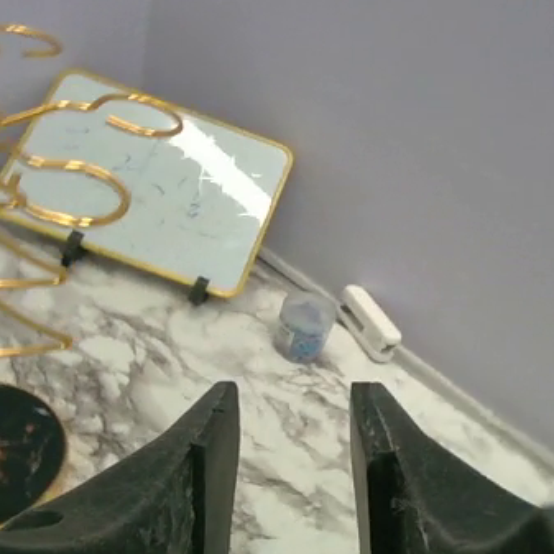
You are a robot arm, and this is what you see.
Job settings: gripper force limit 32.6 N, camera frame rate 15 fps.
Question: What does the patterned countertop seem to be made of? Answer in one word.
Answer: Marble

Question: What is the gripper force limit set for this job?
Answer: The gripper force limit is 32.6 N.

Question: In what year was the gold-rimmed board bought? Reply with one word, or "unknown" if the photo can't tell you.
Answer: Unknown

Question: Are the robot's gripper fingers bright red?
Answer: No, the gripper fingers are black.

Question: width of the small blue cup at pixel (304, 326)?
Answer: 0.054 meters

